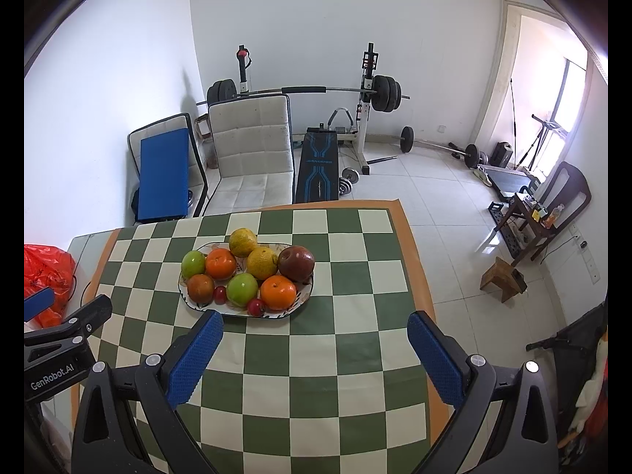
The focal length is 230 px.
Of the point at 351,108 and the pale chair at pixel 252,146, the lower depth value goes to the pale chair at pixel 252,146.
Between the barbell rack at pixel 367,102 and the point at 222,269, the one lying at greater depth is the barbell rack at pixel 367,102.
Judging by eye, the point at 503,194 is 168.7 cm from the camera.
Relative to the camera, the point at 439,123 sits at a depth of 195.9 cm.
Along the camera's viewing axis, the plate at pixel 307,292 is 39.9 cm out.
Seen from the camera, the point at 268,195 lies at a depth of 102.9 cm.
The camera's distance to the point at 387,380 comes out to 32.6 cm.
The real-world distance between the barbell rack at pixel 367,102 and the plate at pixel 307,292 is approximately 179.9 cm.
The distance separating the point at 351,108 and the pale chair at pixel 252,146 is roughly 134.6 cm.
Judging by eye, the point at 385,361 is 34.7 cm from the camera.
